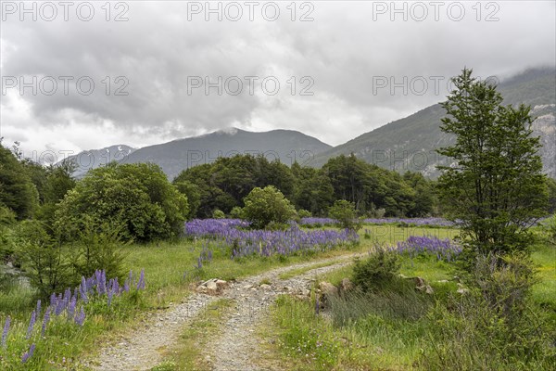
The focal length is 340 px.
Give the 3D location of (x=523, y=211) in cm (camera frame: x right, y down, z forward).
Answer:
(683, 74, 938)

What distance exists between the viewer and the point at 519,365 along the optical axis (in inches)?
221

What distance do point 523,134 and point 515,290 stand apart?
5258 mm

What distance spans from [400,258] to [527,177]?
586 centimetres

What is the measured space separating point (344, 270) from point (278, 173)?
125ft

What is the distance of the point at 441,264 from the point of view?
13.6m

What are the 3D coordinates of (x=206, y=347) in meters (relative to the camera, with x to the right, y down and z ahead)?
(-1.20, 2.71, 5.63)

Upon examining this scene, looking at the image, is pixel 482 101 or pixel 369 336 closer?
pixel 369 336

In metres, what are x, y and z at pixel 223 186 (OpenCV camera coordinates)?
(-7.95, 0.20, 49.31)

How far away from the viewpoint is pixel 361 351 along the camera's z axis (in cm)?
539

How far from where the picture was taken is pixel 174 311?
766 centimetres

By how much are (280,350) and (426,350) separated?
2.50m

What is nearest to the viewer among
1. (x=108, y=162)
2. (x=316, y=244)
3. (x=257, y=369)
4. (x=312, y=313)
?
(x=257, y=369)

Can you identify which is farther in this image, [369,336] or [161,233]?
[161,233]

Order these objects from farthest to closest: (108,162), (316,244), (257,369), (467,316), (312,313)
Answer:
(108,162), (316,244), (312,313), (467,316), (257,369)

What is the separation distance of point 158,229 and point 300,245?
25.9 ft

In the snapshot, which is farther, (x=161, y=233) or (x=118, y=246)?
(x=161, y=233)

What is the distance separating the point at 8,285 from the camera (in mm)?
8648

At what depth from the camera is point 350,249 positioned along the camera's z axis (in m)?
17.9

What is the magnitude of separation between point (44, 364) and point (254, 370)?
9.14 ft

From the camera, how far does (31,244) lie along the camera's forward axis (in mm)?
6820

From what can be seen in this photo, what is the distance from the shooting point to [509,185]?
9.47 metres

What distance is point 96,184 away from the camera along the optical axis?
708 inches
